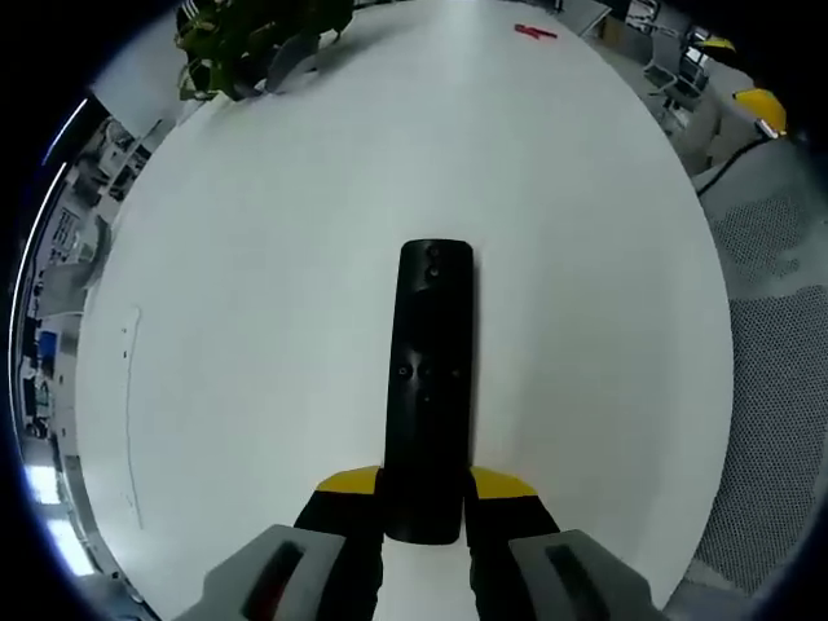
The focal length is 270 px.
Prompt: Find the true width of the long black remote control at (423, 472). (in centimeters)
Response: My estimate is 3.6 cm.

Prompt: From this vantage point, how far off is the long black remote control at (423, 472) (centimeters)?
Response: Estimated at 10.5 cm.

